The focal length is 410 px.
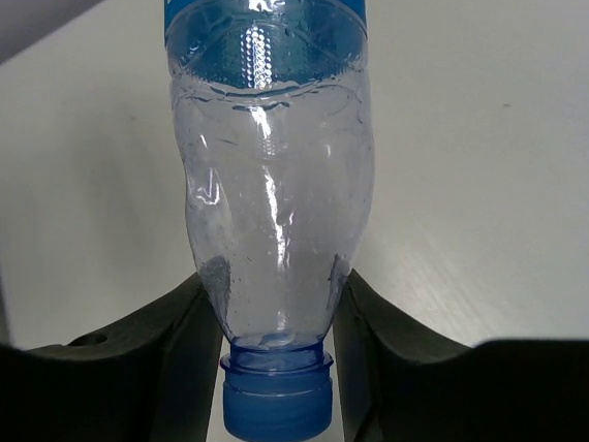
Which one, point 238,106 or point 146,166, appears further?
point 146,166

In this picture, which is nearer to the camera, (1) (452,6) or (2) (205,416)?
(2) (205,416)

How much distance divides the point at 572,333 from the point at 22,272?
522mm

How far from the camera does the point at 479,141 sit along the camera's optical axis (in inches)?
14.42

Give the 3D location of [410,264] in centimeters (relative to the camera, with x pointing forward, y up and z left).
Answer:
(33.8, -3.7, -9.8)

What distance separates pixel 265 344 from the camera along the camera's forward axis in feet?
0.320

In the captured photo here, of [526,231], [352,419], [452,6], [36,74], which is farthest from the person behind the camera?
[36,74]

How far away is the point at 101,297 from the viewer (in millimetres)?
401

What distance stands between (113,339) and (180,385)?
0.052ft

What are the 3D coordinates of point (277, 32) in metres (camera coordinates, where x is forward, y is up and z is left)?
(0.094, 0.044, 0.004)

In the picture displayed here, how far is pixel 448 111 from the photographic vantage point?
1.270 feet

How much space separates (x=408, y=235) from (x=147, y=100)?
0.355 metres

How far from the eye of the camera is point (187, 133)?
10.0cm

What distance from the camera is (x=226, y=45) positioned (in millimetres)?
96

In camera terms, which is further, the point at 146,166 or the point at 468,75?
the point at 146,166

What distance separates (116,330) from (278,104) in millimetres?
61

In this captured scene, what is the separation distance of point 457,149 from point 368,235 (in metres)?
0.116

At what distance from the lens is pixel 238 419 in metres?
0.094

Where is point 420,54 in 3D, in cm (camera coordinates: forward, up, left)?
(42.2, 17.5, -13.2)

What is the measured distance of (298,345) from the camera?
98mm

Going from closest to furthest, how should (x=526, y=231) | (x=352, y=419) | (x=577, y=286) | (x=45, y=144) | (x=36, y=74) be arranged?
1. (x=352, y=419)
2. (x=577, y=286)
3. (x=526, y=231)
4. (x=45, y=144)
5. (x=36, y=74)

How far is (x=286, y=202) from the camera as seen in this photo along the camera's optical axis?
9.5 cm

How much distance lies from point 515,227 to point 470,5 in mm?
258
